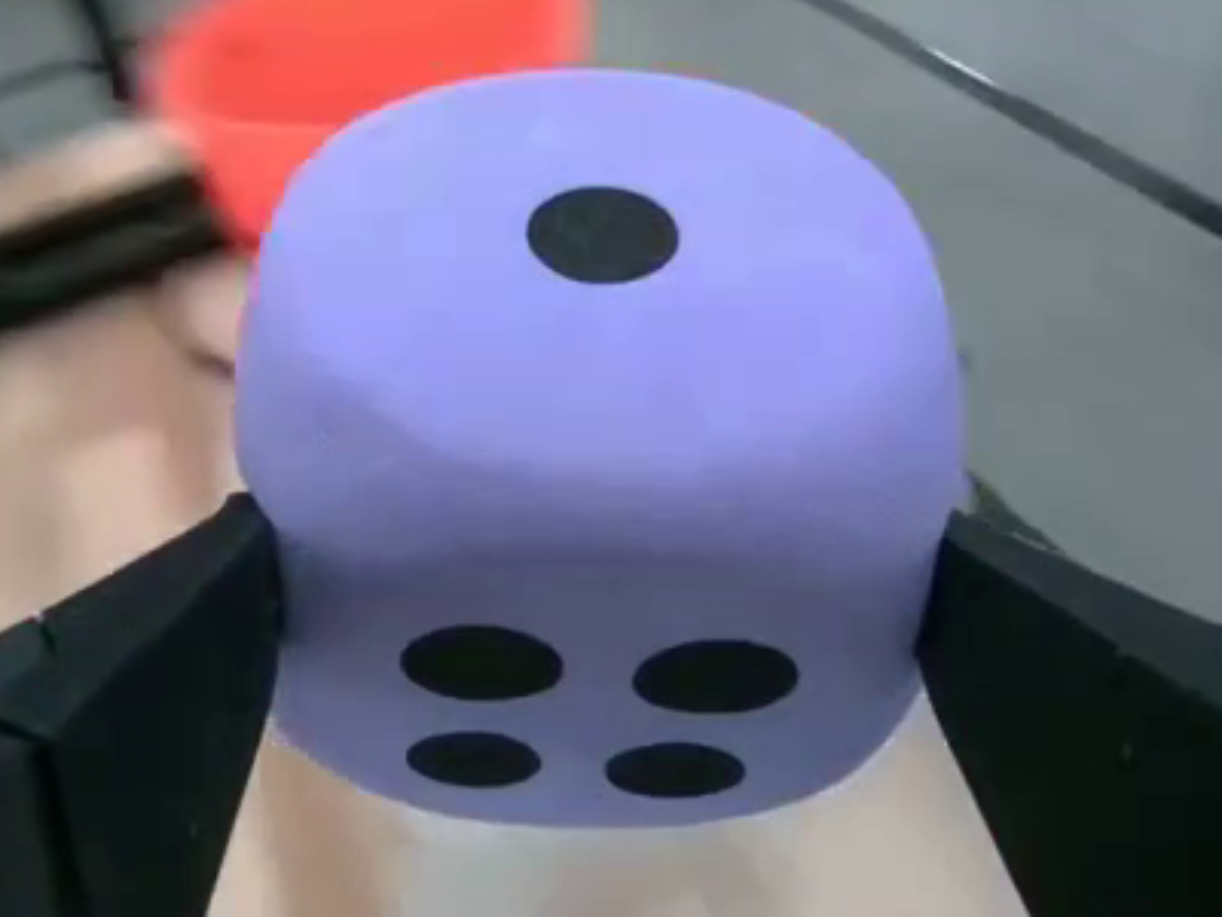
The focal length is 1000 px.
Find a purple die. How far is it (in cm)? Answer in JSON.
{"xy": [603, 463], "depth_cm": 8.9}
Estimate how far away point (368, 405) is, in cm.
9.3
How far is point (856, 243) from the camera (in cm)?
10.2
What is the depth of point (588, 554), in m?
0.09
